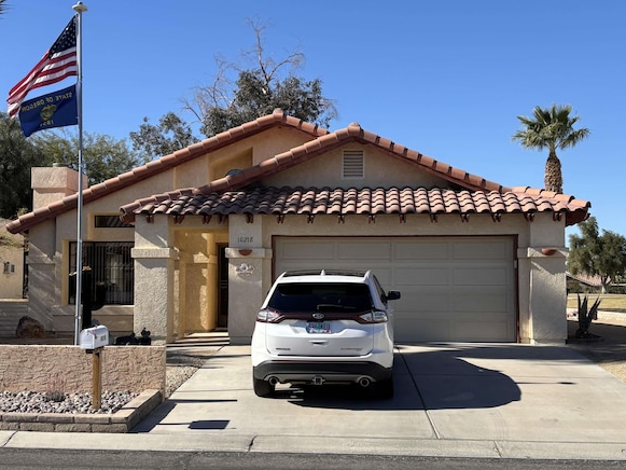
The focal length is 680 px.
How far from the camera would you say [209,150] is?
672 inches

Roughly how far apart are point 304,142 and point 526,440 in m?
11.7

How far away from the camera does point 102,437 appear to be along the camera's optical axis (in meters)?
7.45

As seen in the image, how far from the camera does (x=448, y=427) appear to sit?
785cm

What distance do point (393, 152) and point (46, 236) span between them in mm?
9151

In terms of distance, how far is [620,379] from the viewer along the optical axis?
34.0 feet

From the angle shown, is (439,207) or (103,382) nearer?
(103,382)

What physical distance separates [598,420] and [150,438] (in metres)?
5.26

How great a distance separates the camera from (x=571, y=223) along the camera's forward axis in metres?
14.5

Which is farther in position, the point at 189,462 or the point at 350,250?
the point at 350,250

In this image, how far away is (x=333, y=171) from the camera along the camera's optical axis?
15423mm

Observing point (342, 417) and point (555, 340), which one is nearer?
point (342, 417)

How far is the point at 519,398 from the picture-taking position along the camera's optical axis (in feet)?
30.2

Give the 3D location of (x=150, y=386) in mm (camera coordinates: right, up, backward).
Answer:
(-2194, -2041, -9191)

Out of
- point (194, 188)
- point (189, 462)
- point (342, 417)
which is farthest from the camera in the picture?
point (194, 188)

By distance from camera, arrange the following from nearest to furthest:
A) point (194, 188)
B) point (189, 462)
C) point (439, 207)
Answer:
point (189, 462), point (439, 207), point (194, 188)

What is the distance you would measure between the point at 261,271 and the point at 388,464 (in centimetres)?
774

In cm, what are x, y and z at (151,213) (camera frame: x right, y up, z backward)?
(-332, 43, -1403)

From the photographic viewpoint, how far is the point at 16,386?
30.5ft

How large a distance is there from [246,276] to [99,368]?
19.6ft

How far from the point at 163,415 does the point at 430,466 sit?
354cm

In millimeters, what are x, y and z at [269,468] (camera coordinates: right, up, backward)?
(-406, -2197, -6410)

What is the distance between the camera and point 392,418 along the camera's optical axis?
822 cm
